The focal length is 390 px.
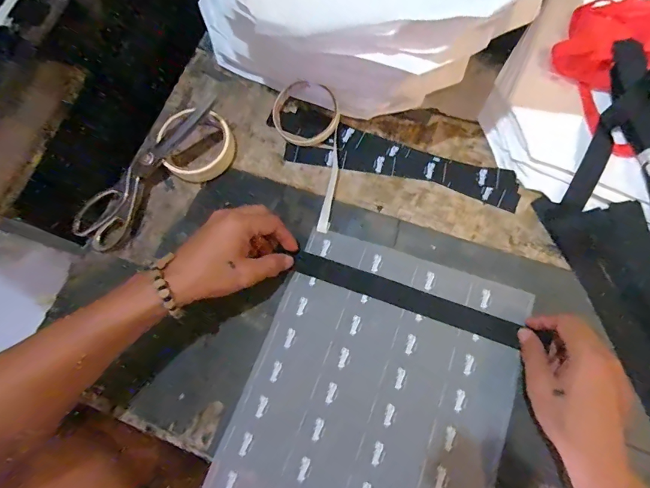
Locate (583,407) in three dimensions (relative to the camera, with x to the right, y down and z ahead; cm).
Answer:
(21.8, 13.8, 30.5)

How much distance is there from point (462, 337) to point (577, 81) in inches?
12.78

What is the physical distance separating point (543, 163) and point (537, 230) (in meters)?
0.08

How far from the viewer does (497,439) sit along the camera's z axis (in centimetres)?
35.5

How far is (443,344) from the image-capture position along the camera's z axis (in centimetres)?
39.7

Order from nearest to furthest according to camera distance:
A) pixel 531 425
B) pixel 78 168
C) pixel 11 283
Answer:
pixel 531 425, pixel 78 168, pixel 11 283

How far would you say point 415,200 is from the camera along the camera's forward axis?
0.45 metres

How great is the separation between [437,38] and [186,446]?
0.46 meters

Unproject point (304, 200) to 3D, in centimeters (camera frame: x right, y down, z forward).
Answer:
(-2.3, -5.2, 47.3)

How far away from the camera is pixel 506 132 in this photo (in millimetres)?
437

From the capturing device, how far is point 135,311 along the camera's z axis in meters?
0.35

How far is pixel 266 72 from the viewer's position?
0.52m

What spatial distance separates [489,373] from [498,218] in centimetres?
17.2

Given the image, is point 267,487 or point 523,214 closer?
point 267,487

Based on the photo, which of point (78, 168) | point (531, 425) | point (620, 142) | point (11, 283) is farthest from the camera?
point (11, 283)

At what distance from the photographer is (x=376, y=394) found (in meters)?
0.39

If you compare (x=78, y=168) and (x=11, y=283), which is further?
(x=11, y=283)

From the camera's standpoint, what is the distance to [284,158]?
1.618 ft

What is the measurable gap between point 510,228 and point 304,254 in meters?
0.24

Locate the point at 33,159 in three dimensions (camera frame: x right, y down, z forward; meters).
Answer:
(-0.343, -0.101, 0.503)

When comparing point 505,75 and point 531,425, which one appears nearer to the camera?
point 531,425

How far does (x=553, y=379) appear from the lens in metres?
0.32

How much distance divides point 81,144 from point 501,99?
1.759 feet
